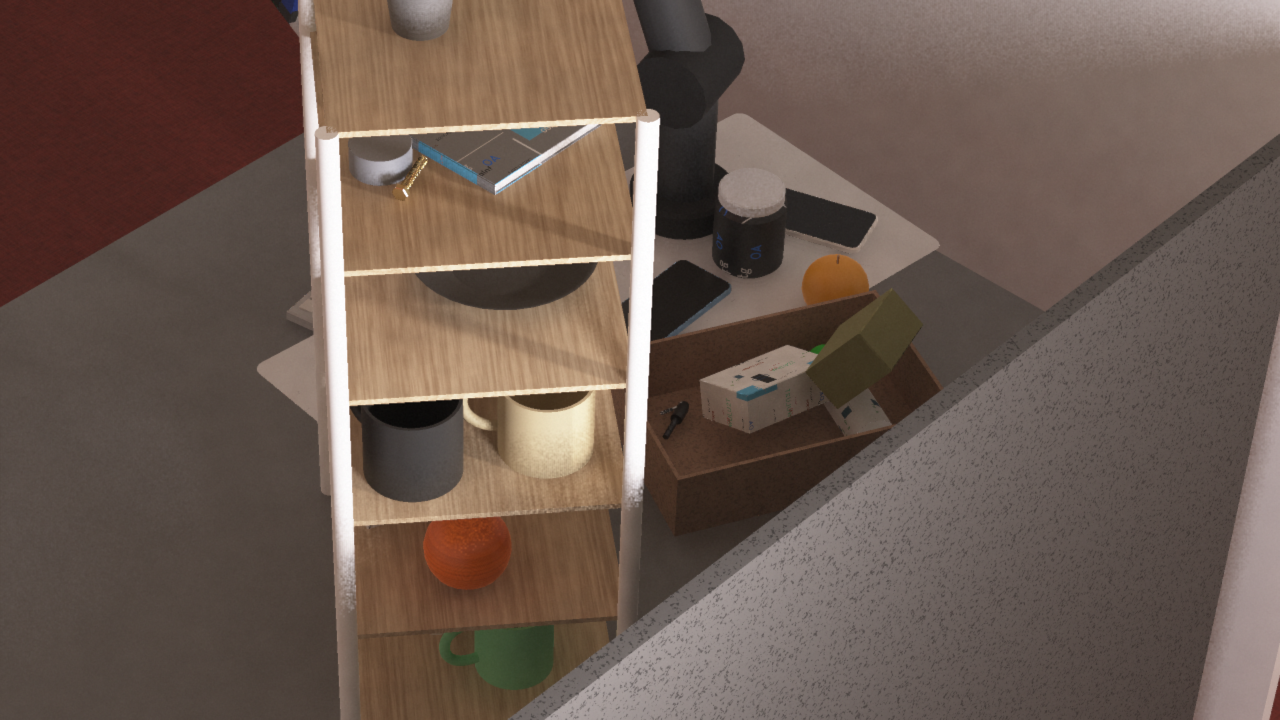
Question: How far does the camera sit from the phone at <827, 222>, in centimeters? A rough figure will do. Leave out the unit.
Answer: 344

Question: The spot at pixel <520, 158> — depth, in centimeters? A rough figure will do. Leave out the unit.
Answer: 259

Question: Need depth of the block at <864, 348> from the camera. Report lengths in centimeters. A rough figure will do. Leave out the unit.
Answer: 307

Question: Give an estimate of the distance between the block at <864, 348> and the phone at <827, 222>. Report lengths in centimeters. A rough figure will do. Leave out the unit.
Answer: 40

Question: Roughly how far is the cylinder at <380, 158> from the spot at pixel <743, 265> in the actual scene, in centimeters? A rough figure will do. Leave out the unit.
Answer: 86

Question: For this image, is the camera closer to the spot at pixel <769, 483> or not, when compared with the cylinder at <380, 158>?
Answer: No

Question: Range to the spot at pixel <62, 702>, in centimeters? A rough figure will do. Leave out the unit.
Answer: 288

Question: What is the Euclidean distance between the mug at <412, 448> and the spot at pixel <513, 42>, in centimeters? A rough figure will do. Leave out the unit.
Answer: 37

